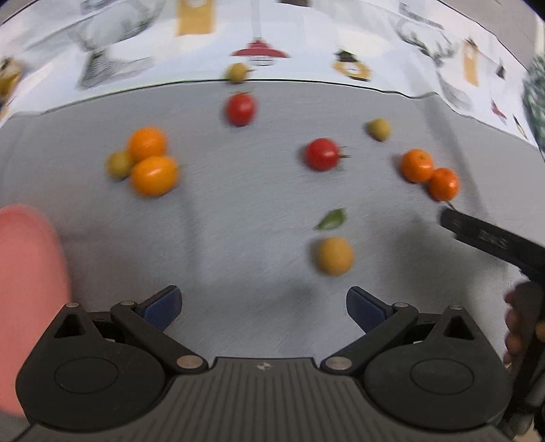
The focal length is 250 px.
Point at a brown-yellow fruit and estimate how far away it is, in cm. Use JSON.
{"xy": [333, 254], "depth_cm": 18.7}
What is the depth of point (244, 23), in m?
0.313
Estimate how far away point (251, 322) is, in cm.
17.6
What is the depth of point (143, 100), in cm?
25.2
